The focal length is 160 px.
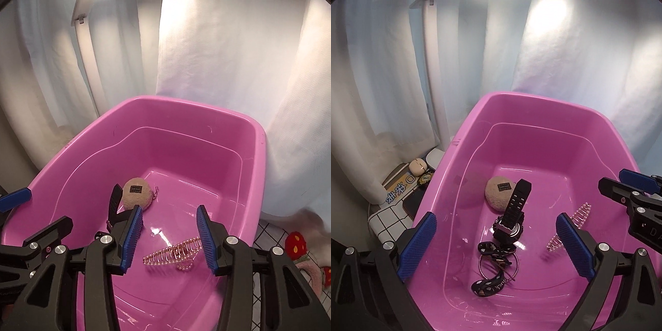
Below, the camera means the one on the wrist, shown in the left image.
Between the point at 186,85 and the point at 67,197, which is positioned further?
the point at 186,85

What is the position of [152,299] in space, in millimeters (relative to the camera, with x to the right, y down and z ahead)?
(-25, 234, 199)

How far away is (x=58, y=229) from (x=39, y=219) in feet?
0.390

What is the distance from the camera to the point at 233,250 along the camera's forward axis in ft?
0.213

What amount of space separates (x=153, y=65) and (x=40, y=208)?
35.0 cm

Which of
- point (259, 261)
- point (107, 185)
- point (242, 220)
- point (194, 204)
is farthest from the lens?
point (194, 204)

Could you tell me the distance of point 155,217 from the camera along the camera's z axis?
12.29 inches

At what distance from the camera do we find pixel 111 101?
37.3 centimetres

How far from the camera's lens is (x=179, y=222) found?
11.84 inches

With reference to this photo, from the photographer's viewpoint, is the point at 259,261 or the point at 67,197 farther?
the point at 67,197

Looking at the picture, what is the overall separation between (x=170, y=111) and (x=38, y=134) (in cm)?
37.3

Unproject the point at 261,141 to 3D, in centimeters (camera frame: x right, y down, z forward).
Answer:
(12.1, -3.2, 16.9)

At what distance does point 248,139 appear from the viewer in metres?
0.205

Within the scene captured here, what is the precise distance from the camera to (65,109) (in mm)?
360

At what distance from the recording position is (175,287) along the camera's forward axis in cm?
21.3

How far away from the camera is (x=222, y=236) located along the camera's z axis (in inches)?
3.16

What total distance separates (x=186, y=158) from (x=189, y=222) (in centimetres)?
13.3

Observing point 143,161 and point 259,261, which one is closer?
point 259,261

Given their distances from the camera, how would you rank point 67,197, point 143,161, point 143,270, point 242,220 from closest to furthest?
point 242,220 < point 67,197 < point 143,270 < point 143,161

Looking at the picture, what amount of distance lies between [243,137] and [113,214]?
0.773 feet

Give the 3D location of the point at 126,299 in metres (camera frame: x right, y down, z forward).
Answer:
(-0.074, 0.240, 0.200)

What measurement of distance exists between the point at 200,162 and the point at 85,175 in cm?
21.6

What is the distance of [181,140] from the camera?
0.994 ft
